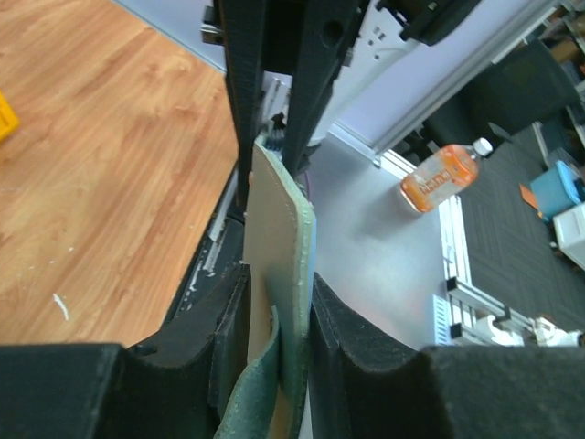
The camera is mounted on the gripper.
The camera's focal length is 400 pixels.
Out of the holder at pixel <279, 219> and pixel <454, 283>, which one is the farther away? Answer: Pixel <454, 283>
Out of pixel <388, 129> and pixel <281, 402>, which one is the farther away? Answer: Pixel <388, 129>
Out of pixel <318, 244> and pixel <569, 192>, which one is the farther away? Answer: Pixel <569, 192>
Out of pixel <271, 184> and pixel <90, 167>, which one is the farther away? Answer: Pixel <90, 167>
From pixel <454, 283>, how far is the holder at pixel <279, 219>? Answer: 31.7 inches
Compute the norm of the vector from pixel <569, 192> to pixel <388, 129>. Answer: 137.5 inches
